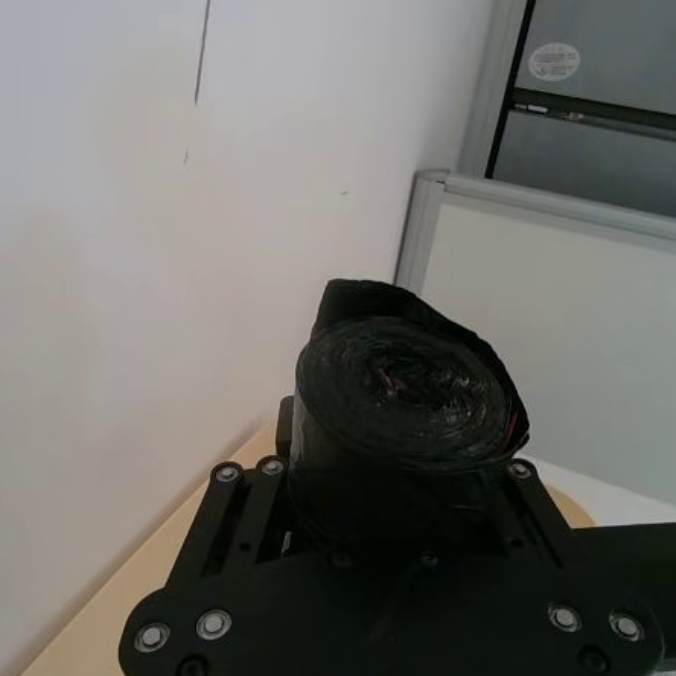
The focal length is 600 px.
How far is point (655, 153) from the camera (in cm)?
100.0
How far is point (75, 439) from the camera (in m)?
0.26
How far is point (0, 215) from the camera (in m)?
0.18
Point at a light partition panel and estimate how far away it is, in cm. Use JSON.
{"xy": [628, 366], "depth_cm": 73.1}
